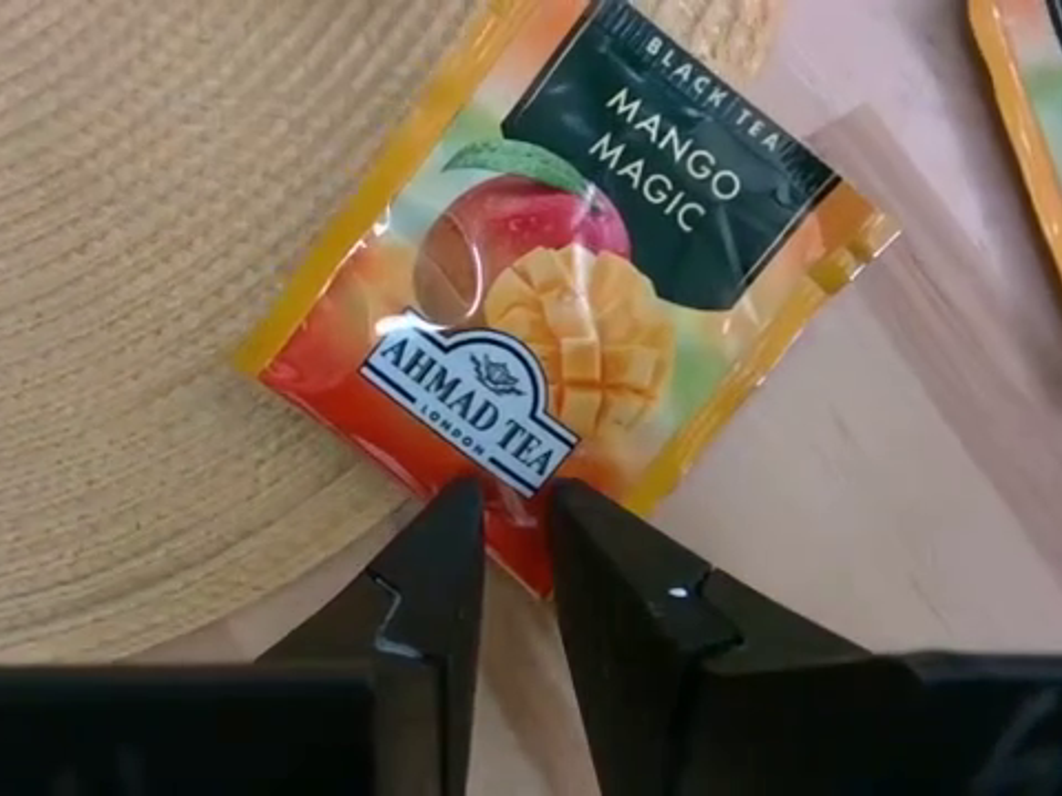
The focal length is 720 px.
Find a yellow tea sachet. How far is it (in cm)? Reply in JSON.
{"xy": [589, 246], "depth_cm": 10.2}
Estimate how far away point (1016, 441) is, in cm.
10.5
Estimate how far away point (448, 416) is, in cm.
10.6
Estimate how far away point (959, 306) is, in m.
0.108
